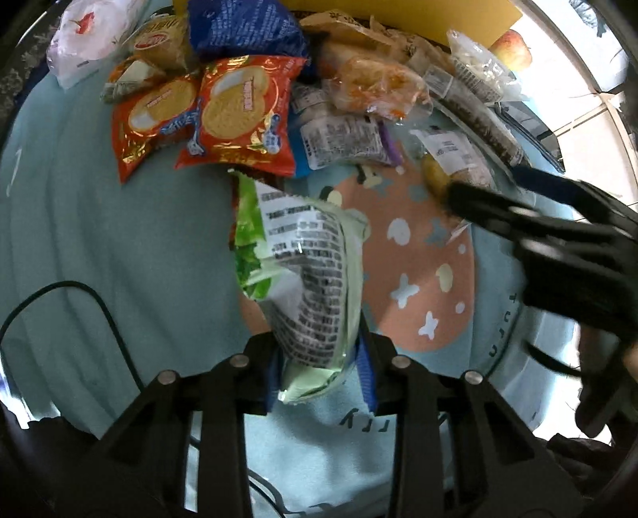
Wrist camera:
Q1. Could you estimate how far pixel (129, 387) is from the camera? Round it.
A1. 10 cm

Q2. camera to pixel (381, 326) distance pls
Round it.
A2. 13 cm

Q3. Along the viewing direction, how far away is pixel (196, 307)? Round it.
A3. 12 cm

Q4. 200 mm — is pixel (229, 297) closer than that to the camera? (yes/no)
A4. yes

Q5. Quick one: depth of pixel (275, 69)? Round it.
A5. 10 cm

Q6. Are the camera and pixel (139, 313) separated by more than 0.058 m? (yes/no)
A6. yes

